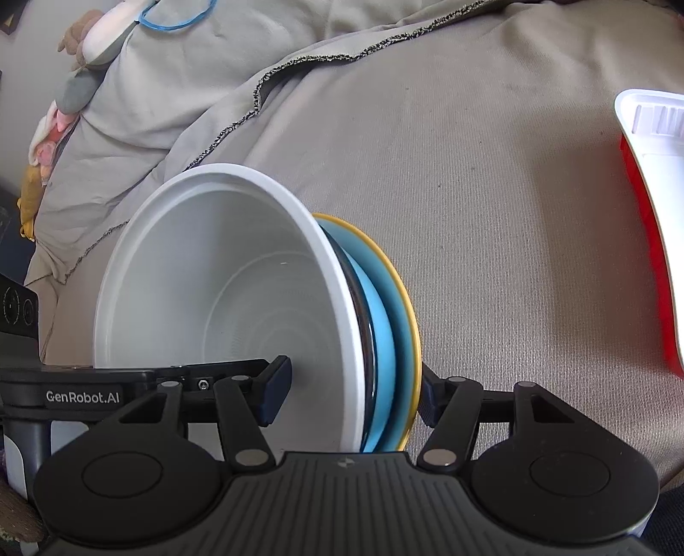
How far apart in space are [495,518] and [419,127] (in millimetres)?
255

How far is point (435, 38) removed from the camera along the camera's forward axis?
0.883ft

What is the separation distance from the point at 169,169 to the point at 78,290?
1.895ft

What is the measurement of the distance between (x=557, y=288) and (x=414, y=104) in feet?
0.644

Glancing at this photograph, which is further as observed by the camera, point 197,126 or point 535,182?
point 197,126

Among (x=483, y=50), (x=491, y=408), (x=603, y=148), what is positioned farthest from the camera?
(x=483, y=50)

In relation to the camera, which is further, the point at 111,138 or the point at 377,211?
the point at 111,138

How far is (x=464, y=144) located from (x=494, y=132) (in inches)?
1.00

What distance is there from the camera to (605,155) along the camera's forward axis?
14.1cm

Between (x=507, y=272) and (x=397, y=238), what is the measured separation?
74 millimetres

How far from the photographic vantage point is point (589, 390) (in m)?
0.116

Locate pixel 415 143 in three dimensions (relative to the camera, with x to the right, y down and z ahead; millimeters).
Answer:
(53, -114, 224)

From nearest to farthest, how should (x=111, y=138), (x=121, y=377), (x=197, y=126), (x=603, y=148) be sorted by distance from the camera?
(x=121, y=377) < (x=603, y=148) < (x=197, y=126) < (x=111, y=138)

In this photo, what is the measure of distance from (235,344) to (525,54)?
1.079ft

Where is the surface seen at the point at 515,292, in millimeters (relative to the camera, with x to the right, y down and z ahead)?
(90, 1, 153)

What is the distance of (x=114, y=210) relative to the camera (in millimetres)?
720

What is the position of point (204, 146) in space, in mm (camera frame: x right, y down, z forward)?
(-243, -246, 467)

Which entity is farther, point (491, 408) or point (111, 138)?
point (111, 138)

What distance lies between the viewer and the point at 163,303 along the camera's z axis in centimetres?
13.9

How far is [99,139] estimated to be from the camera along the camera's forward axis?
535mm

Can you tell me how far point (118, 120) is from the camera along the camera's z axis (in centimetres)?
46.7

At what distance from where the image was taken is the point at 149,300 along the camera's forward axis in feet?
0.439

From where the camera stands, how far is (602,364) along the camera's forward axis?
0.116 m
